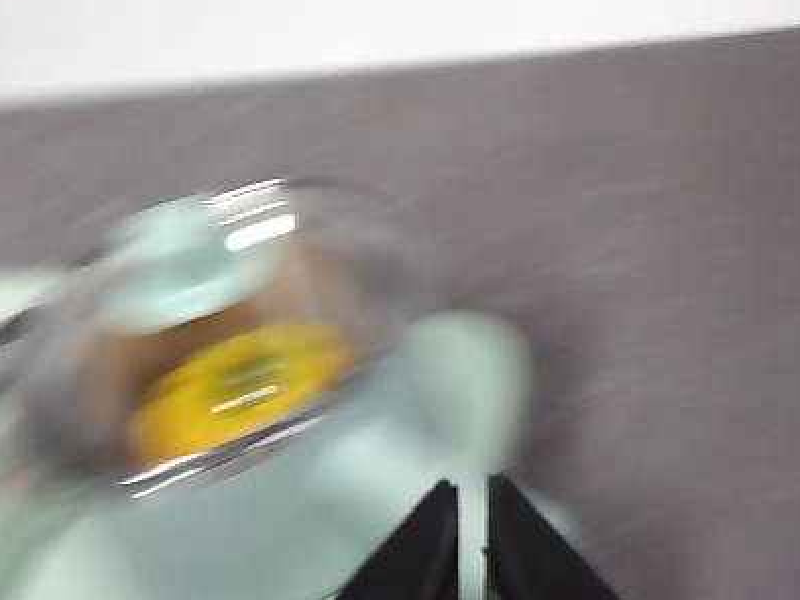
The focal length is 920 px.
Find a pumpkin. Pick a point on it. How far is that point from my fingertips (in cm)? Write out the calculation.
Where the fingertips would meet: pixel (475, 510), depth ≈ 12.3 cm
Pumpkin: pixel (233, 385), depth ≈ 37.3 cm
Forward = object depth − fingertip depth = 37.3 − 12.3 = 25.0 cm
Right of the fingertips ≈ -9.6 cm
Down from the fingertips ≈ 0.9 cm
Distance = √(forward² + right² + down²) = √(25.0² + (-9.6)² + 0.9²) = 26.8 cm
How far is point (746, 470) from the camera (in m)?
0.42
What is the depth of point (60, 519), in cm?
40.0
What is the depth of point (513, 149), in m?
0.66
